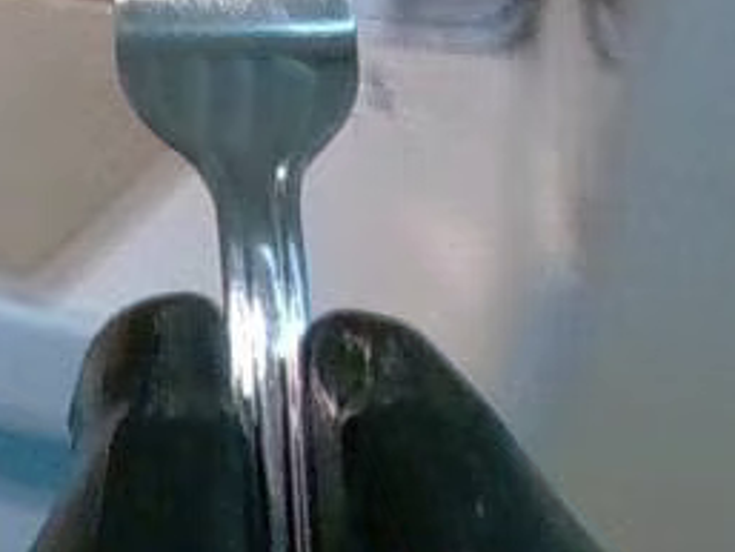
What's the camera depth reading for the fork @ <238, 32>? About 11.6 cm.
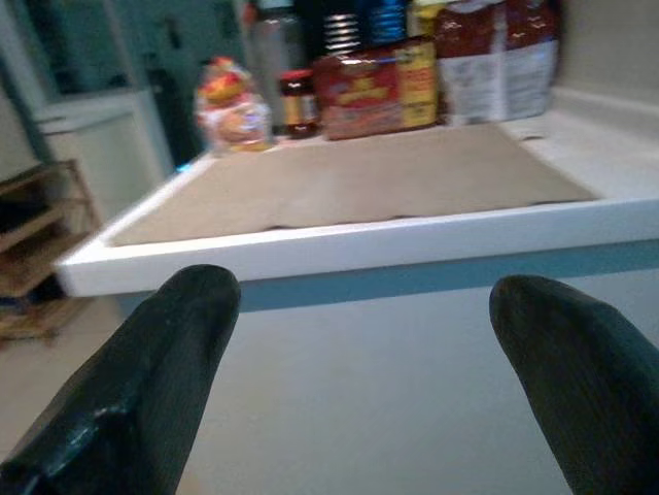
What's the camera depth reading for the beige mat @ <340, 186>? About 45.6 cm.
